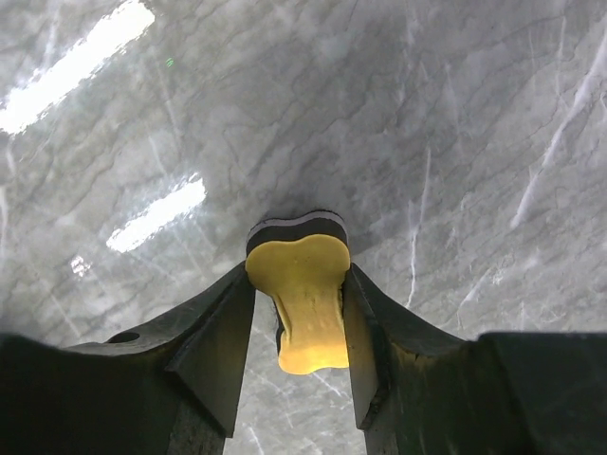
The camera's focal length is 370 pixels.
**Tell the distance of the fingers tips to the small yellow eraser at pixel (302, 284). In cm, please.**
1.4

